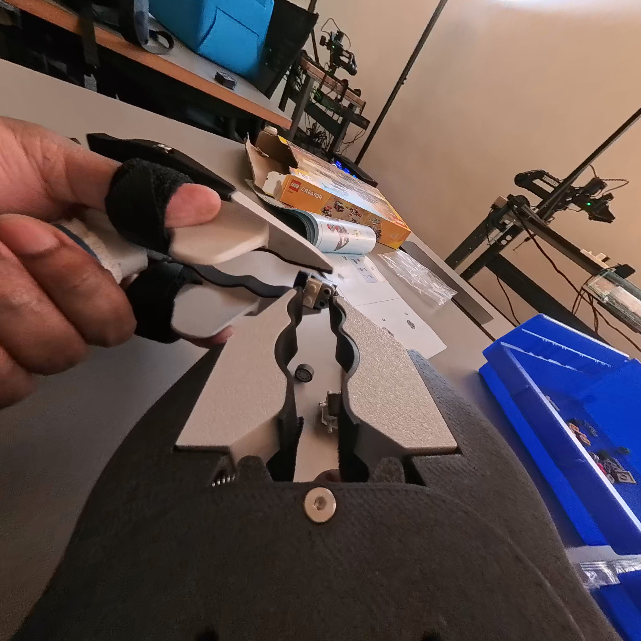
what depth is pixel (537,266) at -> ~2037 millimeters.
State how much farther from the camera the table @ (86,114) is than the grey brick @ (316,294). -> ~175 millimeters.
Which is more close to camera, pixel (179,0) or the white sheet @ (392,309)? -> The white sheet @ (392,309).
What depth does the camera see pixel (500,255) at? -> ~2000 millimeters.
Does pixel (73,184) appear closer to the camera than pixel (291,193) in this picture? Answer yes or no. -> Yes.
